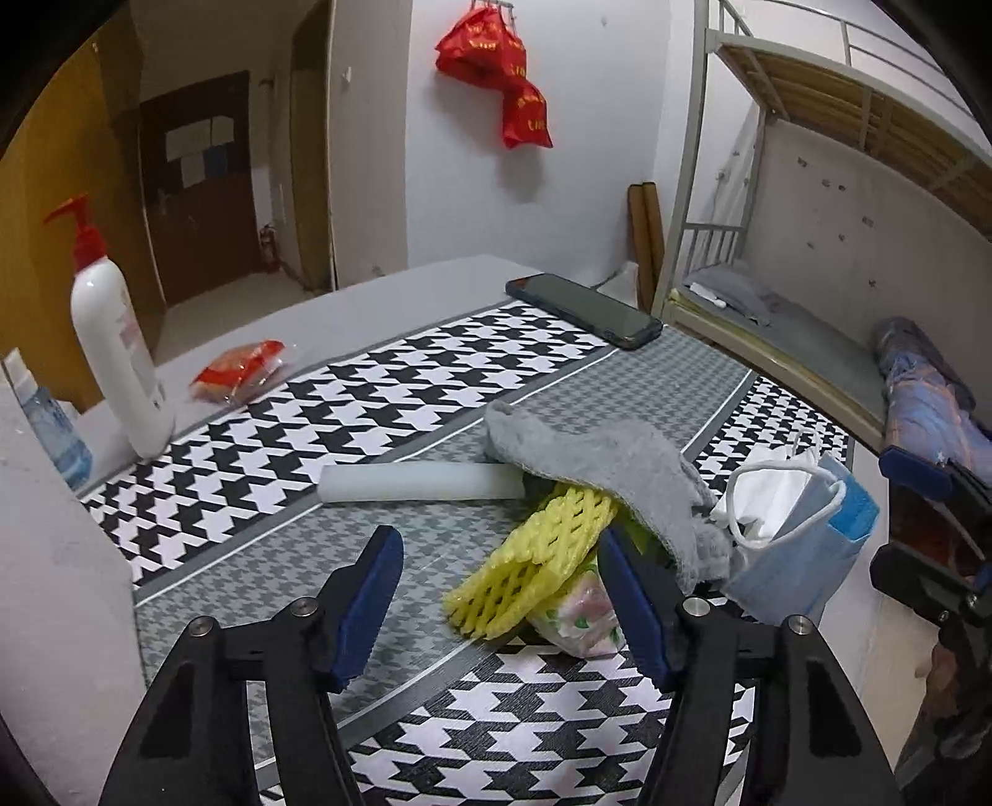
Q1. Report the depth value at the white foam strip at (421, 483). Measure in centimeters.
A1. Depth: 18.8 centimeters.

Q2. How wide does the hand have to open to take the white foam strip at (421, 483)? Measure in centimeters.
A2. Looks like 2.1 centimeters.

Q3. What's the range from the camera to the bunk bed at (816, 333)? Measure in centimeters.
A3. Approximately 119.3 centimeters.

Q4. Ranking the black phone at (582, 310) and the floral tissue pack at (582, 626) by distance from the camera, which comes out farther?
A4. That would be the black phone.

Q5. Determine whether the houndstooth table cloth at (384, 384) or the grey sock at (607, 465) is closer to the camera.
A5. The grey sock, it seems.

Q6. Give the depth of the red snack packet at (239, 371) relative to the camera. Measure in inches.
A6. Looks like 9.3 inches.

